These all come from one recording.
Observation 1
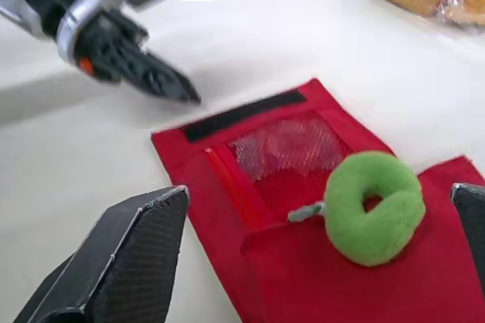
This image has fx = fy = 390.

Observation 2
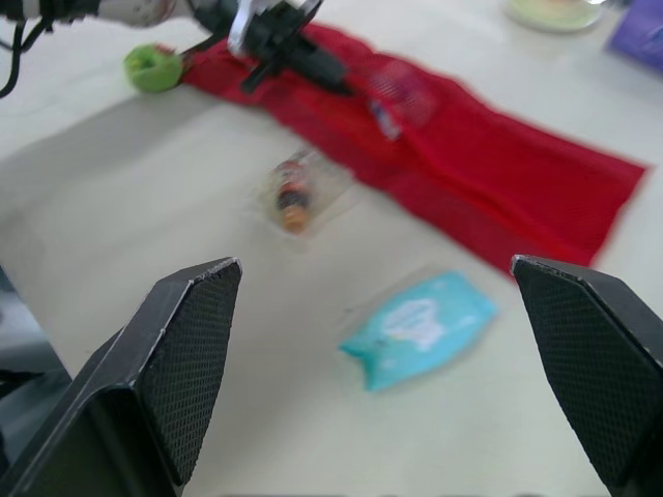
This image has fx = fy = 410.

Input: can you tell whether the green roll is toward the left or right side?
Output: left
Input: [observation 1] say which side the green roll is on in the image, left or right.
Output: right
